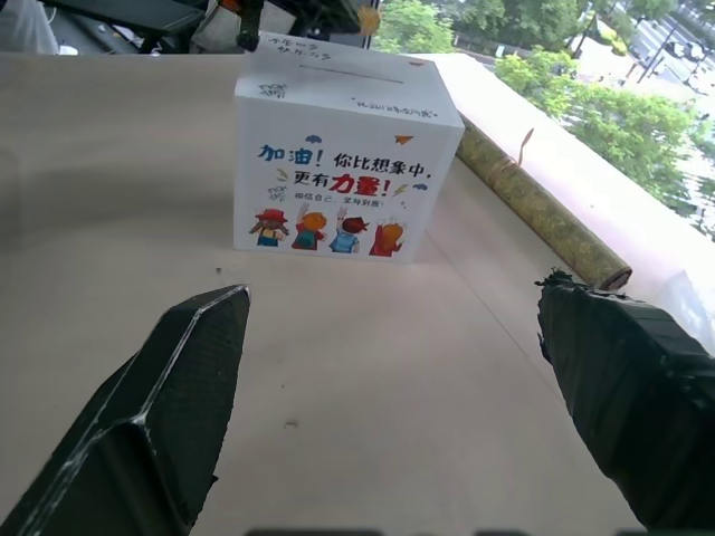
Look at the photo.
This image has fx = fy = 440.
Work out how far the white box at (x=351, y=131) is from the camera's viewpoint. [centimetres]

33.7

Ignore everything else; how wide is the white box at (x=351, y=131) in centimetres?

16.9

